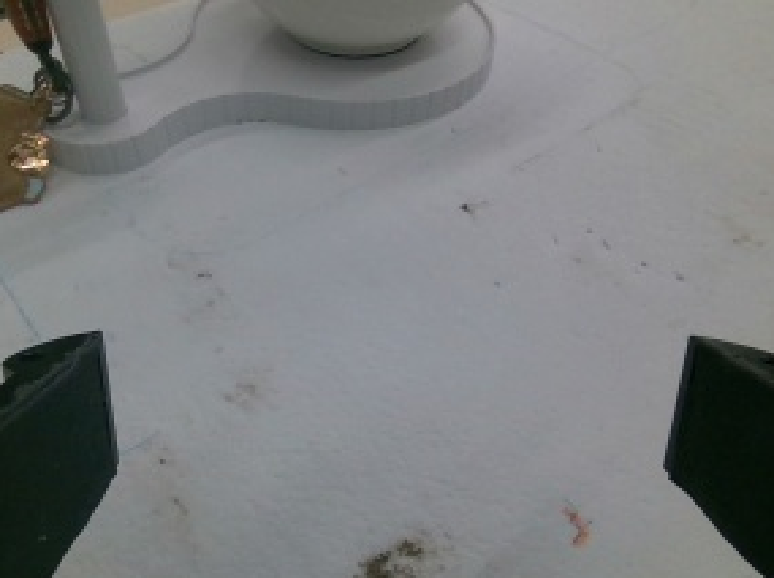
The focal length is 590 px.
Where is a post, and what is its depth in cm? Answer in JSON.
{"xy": [90, 61], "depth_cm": 24.1}
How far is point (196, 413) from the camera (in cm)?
18.7
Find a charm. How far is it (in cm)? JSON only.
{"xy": [4, 150], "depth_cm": 24.4}
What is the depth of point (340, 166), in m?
0.267
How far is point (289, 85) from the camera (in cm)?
28.4
